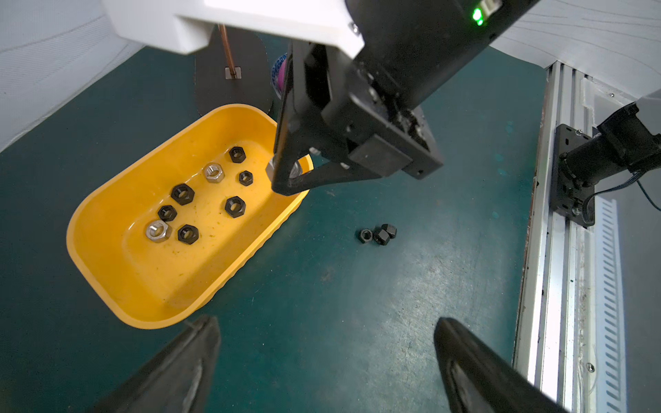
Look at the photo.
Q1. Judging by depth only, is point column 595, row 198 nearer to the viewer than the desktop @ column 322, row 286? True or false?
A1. False

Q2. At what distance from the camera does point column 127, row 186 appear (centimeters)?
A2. Around 26 cm.

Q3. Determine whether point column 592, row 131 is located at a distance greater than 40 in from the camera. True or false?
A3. False

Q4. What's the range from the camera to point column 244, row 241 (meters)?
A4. I'd say 0.30 m.

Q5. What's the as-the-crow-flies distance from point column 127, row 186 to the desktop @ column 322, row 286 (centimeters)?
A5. About 25 cm.

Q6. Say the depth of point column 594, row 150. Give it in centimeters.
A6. It's 37 cm away.

